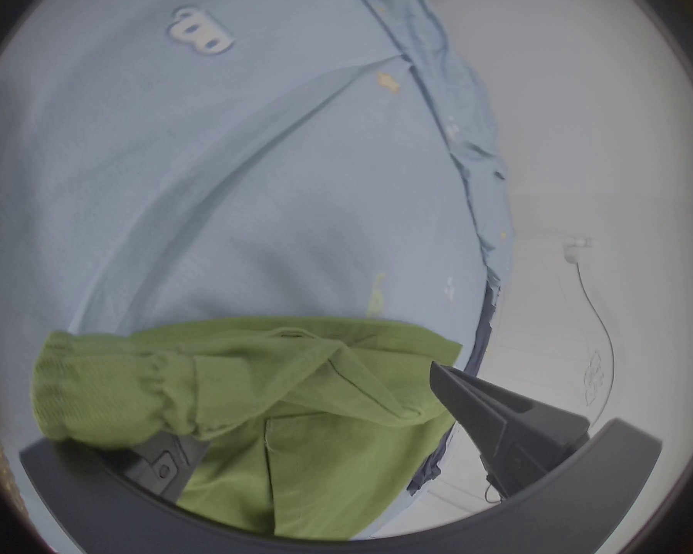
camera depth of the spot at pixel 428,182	23.1 cm.
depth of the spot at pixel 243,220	8.9 cm.
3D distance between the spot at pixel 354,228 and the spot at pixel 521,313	108.1 cm.
